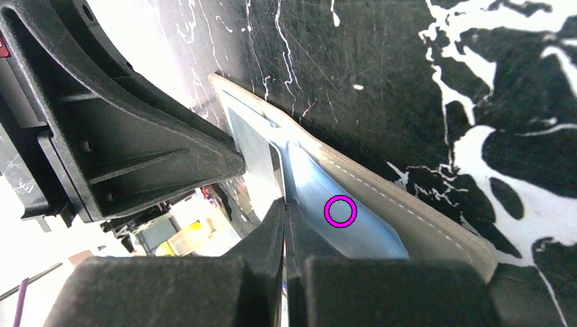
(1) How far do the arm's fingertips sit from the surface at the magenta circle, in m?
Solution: 0.044 metres
